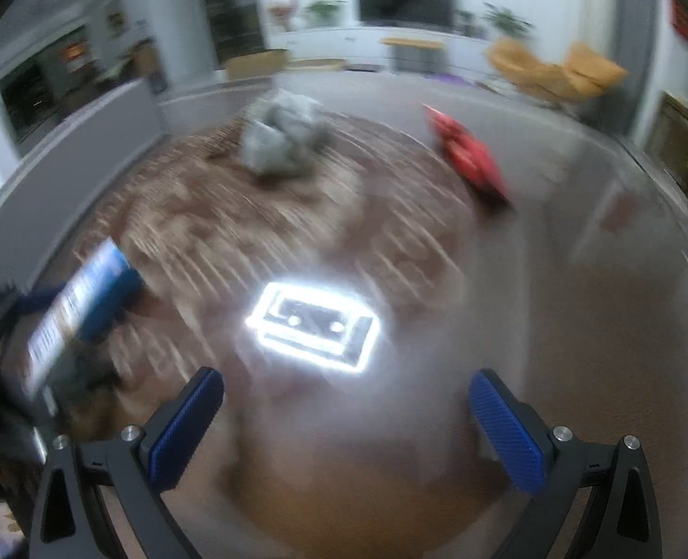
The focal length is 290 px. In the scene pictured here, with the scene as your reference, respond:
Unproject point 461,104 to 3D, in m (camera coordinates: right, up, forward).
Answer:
(0.158, 0.238, 0.320)

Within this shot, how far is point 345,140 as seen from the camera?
259 mm

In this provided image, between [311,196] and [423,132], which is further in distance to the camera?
[423,132]

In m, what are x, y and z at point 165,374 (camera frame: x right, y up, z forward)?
(-0.099, -0.052, 0.134)

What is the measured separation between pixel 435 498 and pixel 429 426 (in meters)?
0.034

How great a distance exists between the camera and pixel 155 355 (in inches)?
5.53

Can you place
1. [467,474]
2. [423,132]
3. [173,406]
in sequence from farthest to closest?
[423,132] → [467,474] → [173,406]

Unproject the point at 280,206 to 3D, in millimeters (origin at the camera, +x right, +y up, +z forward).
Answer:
(-46, 53, 205)

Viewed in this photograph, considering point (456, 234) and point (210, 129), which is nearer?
point (456, 234)

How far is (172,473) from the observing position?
5.9 centimetres

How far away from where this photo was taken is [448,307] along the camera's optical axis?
0.148 meters

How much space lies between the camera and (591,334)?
12.7cm

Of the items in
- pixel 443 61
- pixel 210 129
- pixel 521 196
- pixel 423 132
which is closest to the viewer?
pixel 521 196

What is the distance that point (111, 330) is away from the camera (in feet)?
0.494

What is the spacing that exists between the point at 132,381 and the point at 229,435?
74 millimetres

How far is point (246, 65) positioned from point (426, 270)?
10.132 feet

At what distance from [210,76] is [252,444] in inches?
154.61

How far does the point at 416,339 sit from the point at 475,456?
2.58 inches

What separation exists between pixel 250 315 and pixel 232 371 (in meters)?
0.033

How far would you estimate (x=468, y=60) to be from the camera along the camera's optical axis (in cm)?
180.2

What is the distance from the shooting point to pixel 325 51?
7.191 feet

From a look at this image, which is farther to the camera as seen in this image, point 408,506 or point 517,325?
point 517,325

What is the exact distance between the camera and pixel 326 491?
0.100 metres
